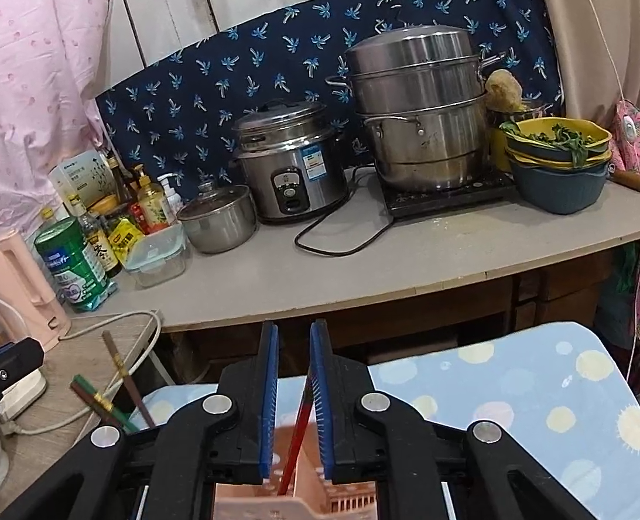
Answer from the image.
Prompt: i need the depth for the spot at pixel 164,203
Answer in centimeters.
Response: Looking through the camera, the spot at pixel 164,203 is about 96.6cm away.

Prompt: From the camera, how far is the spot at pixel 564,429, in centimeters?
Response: The estimated depth of the spot at pixel 564,429 from the camera is 29.0cm.

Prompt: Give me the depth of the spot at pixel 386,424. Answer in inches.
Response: The z-distance from the camera to the spot at pixel 386,424 is 2.8in.

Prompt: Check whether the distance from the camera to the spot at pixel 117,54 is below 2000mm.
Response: yep

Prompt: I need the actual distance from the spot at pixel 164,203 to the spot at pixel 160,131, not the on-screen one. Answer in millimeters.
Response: distance from the spot at pixel 164,203 to the spot at pixel 160,131 is roughly 275mm

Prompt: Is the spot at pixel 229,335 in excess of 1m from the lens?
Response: nope

